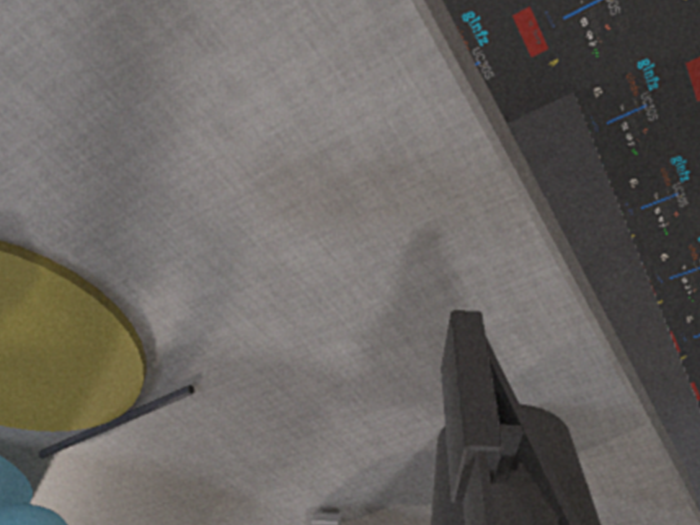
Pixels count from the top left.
Prompt: What distance separates the coaster near (26,317) from pixel (408,323)?
(1) 7cm
(2) 20cm
(3) 35cm
(4) 12cm
Response: 4

Prompt: Guess how far the coaster near (26,317) is from the lens.
(1) 21cm
(2) 44cm
(3) 10cm
Response: 1

Prompt: What's the depth to pixel (684,248)?
(1) 88cm
(2) 127cm
Response: 2

Prompt: Estimate how far from the lens pixel (408,323) is.
(1) 60cm
(2) 20cm
(3) 35cm
Response: 2

Prompt: Tell me how far it is between pixel (248,429) and pixel (684,248).
(1) 124cm
(2) 57cm
Response: 1

Prompt: How far off is pixel (522,248) from whoever took this picture?
(1) 29cm
(2) 18cm
Response: 2

